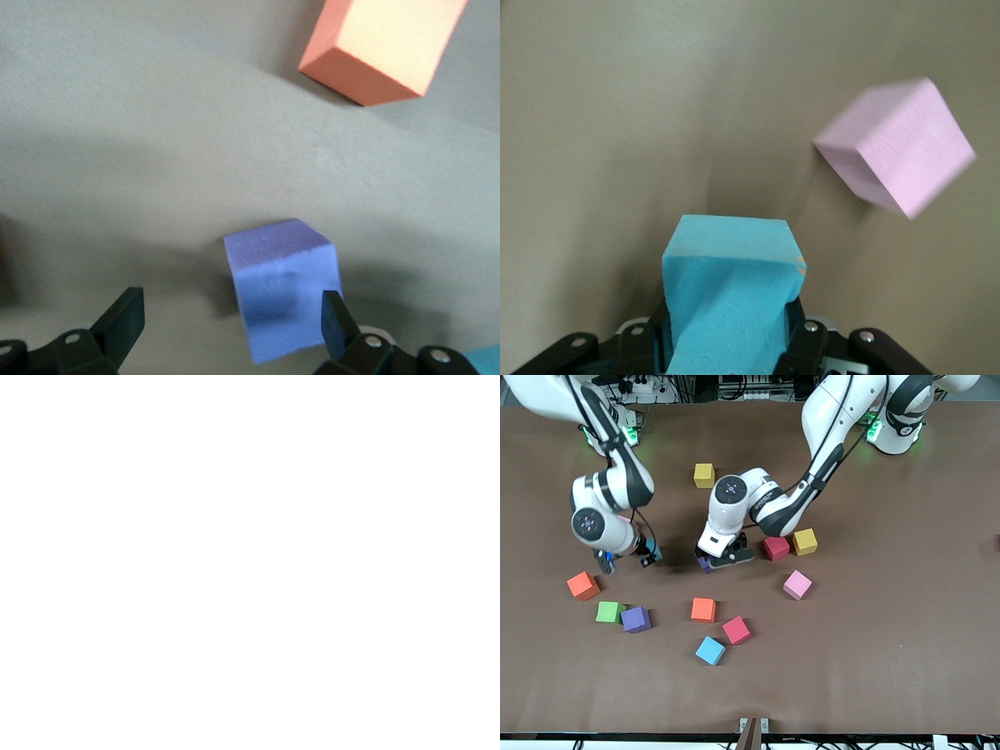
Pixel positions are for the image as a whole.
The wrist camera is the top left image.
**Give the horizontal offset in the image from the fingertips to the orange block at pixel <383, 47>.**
right 79 mm

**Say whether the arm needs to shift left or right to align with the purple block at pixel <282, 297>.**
right

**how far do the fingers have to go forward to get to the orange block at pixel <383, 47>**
about 5 mm

